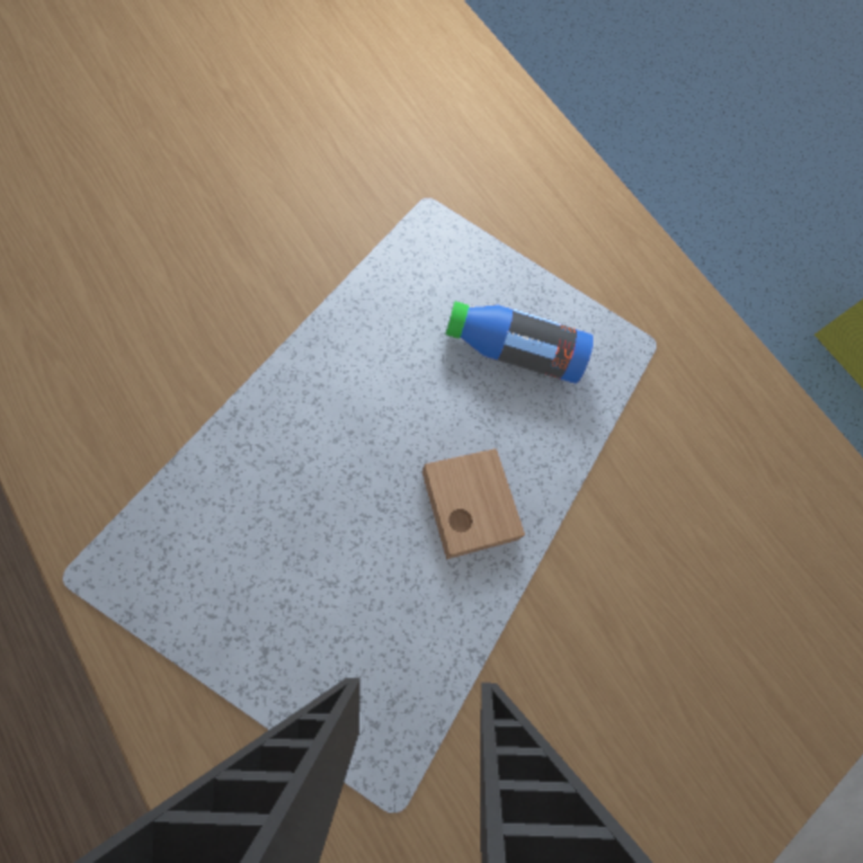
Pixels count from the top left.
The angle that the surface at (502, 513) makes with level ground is 0°.
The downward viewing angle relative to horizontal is 66°.
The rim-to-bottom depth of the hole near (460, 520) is 0.4 inches.
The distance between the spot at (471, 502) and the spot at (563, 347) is 5.9 inches.
